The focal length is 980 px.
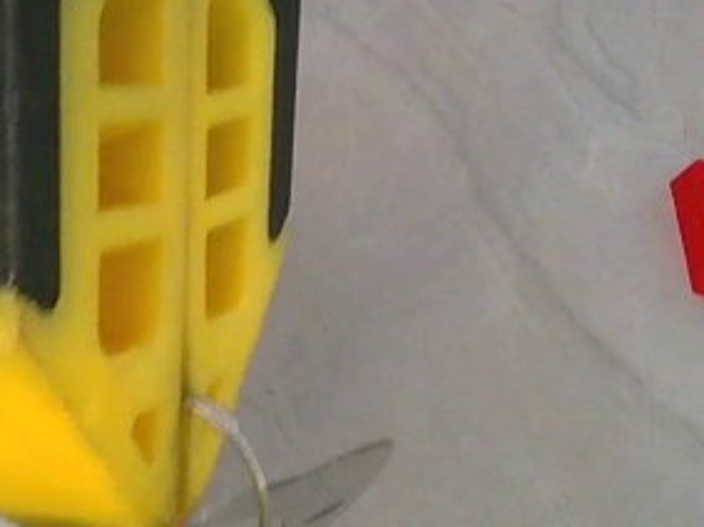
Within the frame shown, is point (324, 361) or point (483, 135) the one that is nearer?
point (324, 361)

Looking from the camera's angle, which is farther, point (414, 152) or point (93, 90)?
point (414, 152)

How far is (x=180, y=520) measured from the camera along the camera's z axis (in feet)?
0.333

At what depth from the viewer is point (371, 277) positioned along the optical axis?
0.379 meters

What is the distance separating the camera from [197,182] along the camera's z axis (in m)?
0.095

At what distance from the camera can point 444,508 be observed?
338 mm

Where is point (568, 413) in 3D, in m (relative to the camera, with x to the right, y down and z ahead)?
(0.078, 0.055, 0.385)

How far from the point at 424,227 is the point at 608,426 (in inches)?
3.97

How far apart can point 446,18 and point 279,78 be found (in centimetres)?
39.3

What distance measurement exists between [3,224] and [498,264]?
0.350 metres

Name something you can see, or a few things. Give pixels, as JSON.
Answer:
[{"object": "ring", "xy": [242, 466]}]

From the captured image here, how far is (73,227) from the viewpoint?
7.6 centimetres

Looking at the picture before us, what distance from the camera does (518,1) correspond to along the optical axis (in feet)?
1.711

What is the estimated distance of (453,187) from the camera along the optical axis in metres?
0.425

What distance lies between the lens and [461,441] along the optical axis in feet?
1.168

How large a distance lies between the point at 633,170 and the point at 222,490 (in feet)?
0.884

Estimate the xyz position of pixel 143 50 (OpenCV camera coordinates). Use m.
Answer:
(-0.019, -0.019, 0.086)
